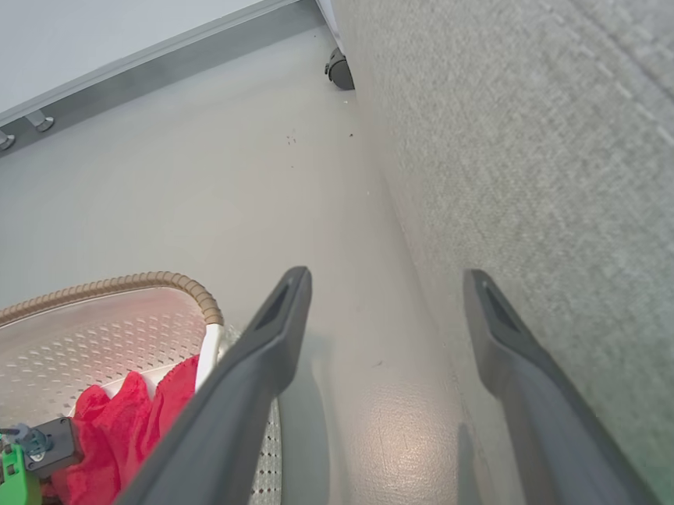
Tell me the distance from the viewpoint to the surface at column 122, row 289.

Approx. 12.7in

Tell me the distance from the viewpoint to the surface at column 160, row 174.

Approx. 24.0in

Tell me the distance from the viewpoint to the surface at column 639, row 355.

Approx. 2.7in

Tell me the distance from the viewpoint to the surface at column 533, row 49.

Approx. 3.5in

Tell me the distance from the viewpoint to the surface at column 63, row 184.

Approx. 26.3in

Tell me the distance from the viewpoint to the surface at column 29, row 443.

Approx. 11.2in

